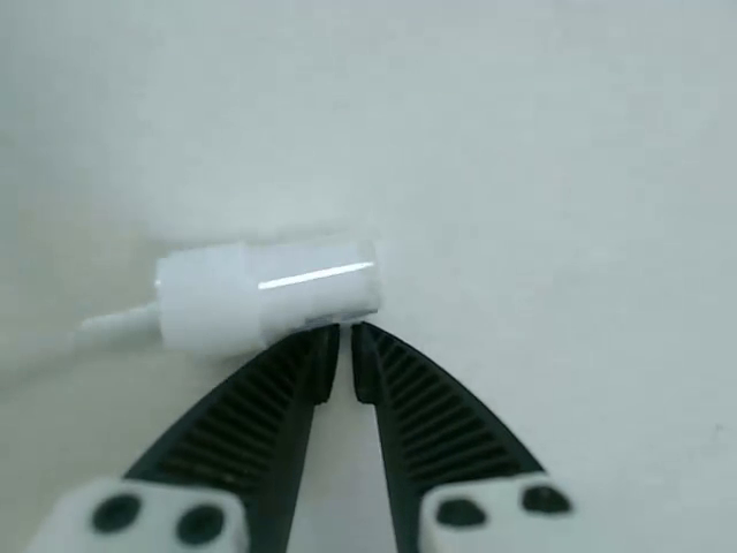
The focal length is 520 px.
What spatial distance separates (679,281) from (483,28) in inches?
3.88

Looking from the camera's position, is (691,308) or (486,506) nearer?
(486,506)

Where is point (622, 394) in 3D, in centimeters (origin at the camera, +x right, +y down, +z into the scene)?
(7.7, 3.8, 16.7)

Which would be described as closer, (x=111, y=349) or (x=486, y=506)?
(x=486, y=506)

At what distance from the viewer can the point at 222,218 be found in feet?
0.462

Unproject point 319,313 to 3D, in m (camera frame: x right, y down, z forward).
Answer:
(-0.016, 0.010, 0.134)

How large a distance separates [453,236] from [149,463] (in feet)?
0.321

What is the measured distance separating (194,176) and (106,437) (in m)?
0.076

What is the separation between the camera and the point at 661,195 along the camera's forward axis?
0.522ft

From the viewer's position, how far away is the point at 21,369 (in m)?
0.139

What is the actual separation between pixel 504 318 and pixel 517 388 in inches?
0.90

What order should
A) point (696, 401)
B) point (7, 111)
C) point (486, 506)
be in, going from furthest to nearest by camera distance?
point (696, 401)
point (7, 111)
point (486, 506)

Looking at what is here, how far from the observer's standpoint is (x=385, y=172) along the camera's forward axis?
14.5cm

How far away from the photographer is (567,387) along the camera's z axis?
16.4 centimetres

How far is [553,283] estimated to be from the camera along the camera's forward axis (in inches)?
6.22

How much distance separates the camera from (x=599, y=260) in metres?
0.159

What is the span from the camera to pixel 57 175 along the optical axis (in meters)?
0.134

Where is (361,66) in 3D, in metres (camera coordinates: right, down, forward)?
(-0.005, -0.057, 0.140)

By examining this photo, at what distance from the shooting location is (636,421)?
17.0 centimetres

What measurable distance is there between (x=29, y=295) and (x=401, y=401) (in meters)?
0.104

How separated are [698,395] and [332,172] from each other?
0.457 feet

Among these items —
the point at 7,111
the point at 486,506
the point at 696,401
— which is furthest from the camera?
the point at 696,401
